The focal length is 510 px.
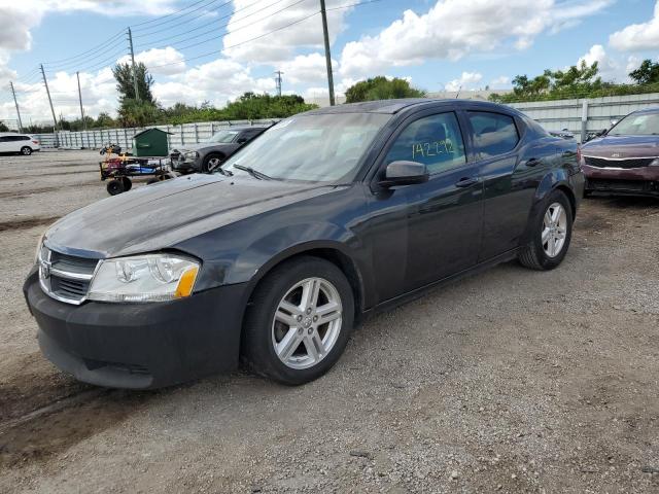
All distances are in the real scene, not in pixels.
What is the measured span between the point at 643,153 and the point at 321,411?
6913 millimetres

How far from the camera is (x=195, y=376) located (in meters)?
2.56

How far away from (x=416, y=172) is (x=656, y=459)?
1.88 meters

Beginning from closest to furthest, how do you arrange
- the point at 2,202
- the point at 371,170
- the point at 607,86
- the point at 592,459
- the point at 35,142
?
the point at 592,459, the point at 371,170, the point at 2,202, the point at 607,86, the point at 35,142

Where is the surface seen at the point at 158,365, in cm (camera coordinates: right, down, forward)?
(-83, 57, 245)

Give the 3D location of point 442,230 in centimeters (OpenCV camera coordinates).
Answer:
(79, -12, 358)

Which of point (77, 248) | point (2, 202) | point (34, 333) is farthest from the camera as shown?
point (2, 202)

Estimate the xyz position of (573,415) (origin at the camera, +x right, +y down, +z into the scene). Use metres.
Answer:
(1.24, 0.86, 2.60)

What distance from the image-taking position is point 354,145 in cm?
345

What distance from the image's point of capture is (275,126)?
172 inches

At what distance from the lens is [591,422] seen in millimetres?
2529

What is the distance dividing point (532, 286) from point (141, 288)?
3.42 metres

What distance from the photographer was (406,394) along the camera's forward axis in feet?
9.36

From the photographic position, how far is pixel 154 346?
240 cm

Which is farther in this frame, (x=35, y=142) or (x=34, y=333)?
(x=35, y=142)

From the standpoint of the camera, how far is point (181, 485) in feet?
7.25

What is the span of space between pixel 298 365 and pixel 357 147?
1.49 m

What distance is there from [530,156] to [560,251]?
1.10m

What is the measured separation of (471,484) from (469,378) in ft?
3.00

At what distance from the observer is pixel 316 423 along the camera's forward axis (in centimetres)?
261

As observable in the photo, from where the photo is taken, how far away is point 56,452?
246cm

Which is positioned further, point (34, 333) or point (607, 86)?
point (607, 86)

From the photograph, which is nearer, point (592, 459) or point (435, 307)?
point (592, 459)
